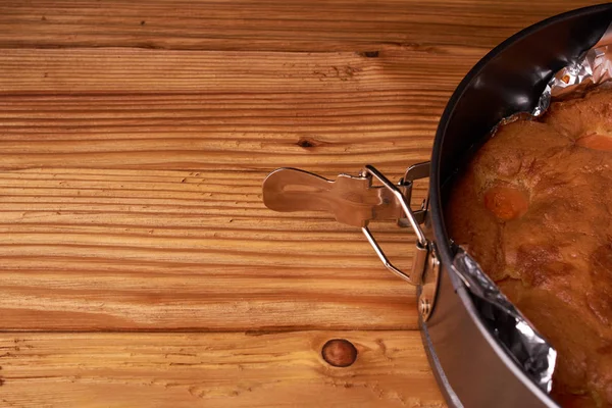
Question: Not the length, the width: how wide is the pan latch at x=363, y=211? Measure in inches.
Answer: approximately 1.3 in

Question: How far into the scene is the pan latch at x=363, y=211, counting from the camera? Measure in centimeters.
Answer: approximately 45.5 cm

